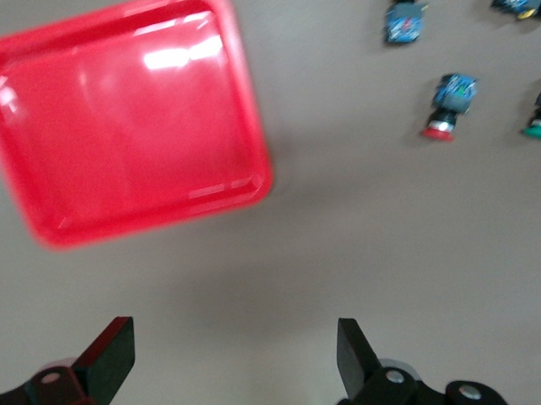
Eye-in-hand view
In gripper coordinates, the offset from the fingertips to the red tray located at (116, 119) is 17.4 cm left, 13.5 cm up and 29.3 cm forward.
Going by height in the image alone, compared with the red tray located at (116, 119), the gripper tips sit lower.
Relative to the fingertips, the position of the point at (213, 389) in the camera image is lower.
